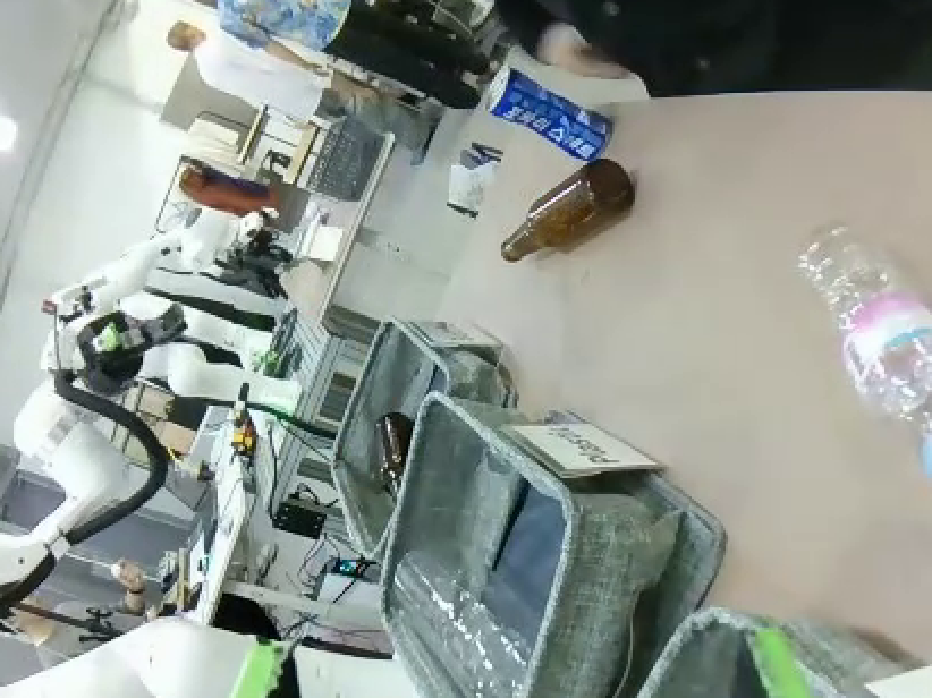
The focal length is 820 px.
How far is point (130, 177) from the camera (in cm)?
534.0
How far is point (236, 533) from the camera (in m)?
2.594
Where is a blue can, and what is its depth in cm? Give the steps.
Pixel: (552, 114)
Opposite edges: (492, 86), (607, 145)
Span in the image = √((607 − 492)² + (145 − 86)²) = 129 px
Real span ≈ 13.3 cm
Distance from the camera = focal length × real span ÷ span in the image = 820 × 13.3 ÷ 129 = 84.5 cm
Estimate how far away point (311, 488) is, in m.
2.715
